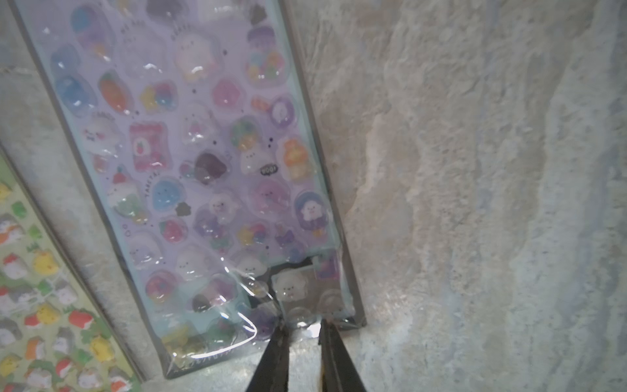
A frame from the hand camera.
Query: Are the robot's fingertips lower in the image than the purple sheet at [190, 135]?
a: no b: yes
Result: b: yes
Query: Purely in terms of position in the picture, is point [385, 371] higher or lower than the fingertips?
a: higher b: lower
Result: b: lower
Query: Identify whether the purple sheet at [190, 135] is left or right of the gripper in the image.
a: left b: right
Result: a: left
